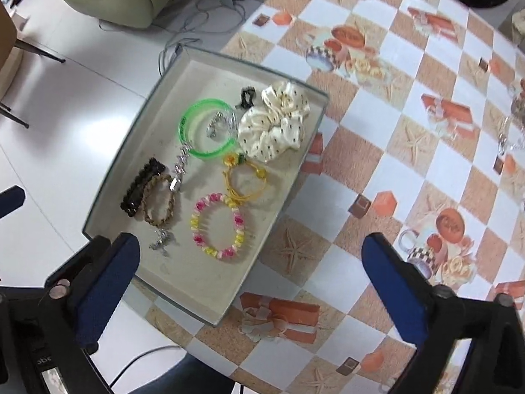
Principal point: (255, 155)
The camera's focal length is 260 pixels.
What is the 3D position of the scrunchie relative to the camera, given as x, y, z in cm with axes x right, y down, z forward?
(2.6, -3.7, 30.2)
